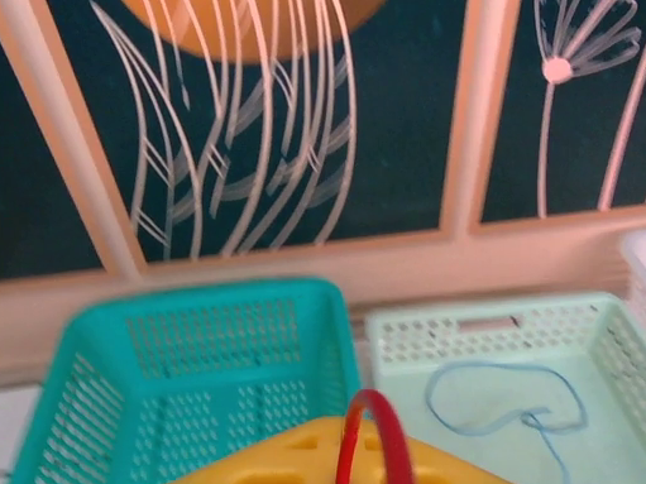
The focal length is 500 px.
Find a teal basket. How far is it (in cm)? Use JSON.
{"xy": [167, 381], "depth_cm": 52.3}
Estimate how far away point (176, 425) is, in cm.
49.5
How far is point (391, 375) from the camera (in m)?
0.526
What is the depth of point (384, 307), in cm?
59.4
